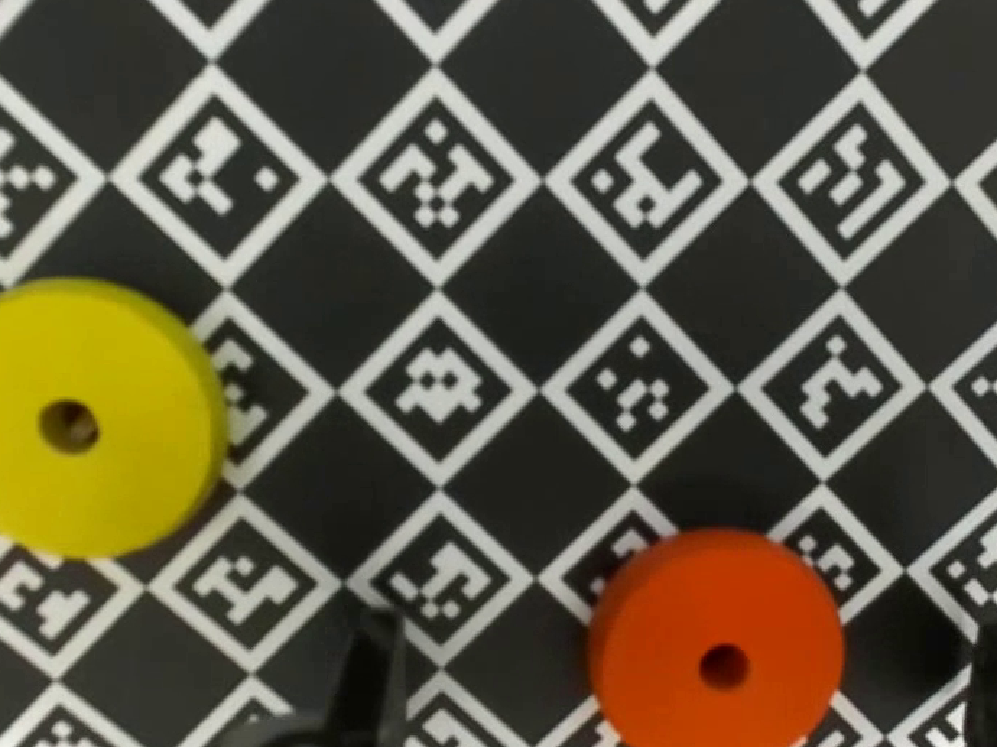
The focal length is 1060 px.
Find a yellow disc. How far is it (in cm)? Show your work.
Location: (75, 370)
Edges: (16, 542), (140, 294)
Size in pixels = sqrt((140 - 16)^2 + (542 - 294)^2) = 277 px
True size: about 3.6 cm
Distance from the camera = focal length * true size / size in pixels = 1060 * 3.6 / 277 = 13.8 cm
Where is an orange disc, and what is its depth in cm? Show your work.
Location: (715, 617)
Edges: (585, 652), (846, 652)
Size in pixels = 846 - 585 = 261 px
True size: about 3.7 cm
Distance from the camera = focal length * true size / size in pixels = 1060 * 3.7 / 261 = 15.0 cm
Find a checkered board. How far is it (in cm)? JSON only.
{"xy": [437, 289], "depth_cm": 14.3}
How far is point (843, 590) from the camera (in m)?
0.160
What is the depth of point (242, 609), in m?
0.154
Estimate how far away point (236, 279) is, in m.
0.141
